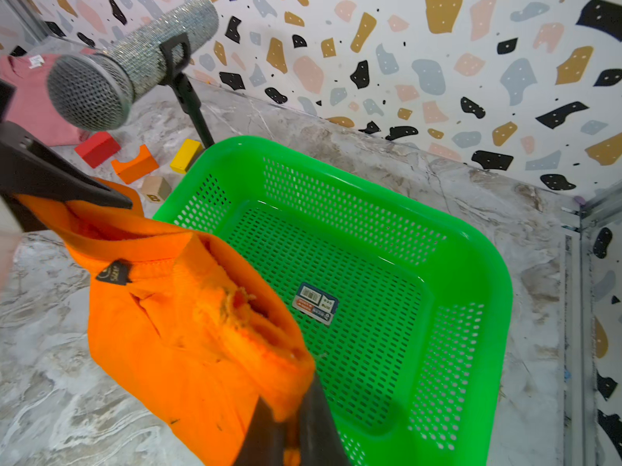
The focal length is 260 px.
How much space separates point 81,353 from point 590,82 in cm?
69.9

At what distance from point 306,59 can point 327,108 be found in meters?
0.087

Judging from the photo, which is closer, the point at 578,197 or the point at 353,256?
the point at 353,256

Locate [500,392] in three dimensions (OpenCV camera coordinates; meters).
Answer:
(0.219, 0.174, 0.322)

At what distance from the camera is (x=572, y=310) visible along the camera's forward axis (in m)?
0.396

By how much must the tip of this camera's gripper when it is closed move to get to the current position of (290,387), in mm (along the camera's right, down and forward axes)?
(1, -11, -24)

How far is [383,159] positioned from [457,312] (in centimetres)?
25.2

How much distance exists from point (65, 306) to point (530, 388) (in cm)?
60.1

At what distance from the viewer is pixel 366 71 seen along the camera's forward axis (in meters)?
0.417

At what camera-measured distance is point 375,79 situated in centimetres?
42.1

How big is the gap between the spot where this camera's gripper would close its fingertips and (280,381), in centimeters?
2.8

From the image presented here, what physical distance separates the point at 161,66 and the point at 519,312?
49.3cm

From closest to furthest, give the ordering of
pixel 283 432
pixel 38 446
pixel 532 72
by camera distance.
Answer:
1. pixel 283 432
2. pixel 38 446
3. pixel 532 72

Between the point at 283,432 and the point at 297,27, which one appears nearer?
the point at 283,432

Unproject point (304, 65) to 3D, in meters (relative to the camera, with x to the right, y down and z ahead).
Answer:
(-0.012, -0.267, 0.444)

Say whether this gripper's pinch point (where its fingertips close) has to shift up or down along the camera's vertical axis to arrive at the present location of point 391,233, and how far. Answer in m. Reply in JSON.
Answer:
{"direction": "up", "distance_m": 0.049}

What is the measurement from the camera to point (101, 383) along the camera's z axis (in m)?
0.304

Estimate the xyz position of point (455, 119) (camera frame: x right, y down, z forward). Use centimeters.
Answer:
(22.4, -16.6, 42.5)

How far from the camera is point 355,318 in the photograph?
0.345 m

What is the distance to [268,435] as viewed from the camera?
6.3 centimetres

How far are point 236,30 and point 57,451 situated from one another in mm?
601

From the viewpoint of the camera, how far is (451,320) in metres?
0.313

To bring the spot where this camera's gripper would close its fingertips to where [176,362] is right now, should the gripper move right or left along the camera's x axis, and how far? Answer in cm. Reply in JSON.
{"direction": "left", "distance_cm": 9.5}

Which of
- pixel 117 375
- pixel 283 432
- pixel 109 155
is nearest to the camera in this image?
pixel 283 432

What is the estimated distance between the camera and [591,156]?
0.397m

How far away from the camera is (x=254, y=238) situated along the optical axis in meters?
0.384
